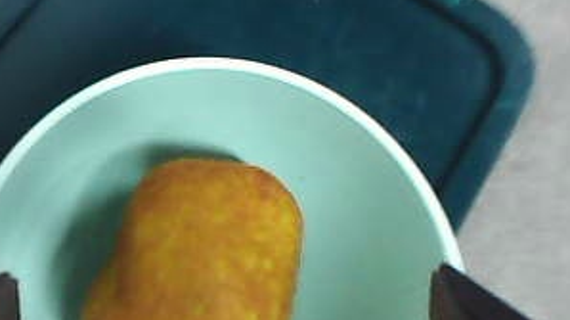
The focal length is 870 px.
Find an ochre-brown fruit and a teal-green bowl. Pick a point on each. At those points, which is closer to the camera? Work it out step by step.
Ochre-brown fruit: pixel (192, 292), depth: about 21.0 cm
Teal-green bowl: pixel (377, 259), depth: about 23.6 cm
Depths: 21.0 < 23.6
Closer to the camera: ochre-brown fruit
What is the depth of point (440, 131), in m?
0.29
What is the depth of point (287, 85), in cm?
23.1
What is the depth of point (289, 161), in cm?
25.1
